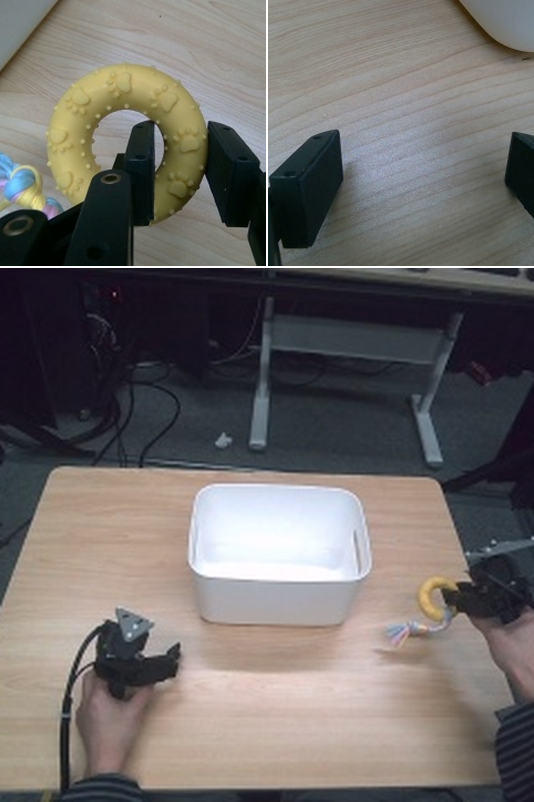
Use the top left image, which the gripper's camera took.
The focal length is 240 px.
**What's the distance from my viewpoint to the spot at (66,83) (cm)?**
20.5 cm

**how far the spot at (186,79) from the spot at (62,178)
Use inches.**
5.6 in

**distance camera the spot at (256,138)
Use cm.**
18.4 cm

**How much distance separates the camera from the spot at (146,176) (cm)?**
7.6 cm

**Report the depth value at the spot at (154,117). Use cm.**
9.6 cm

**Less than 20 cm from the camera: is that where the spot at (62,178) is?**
Yes

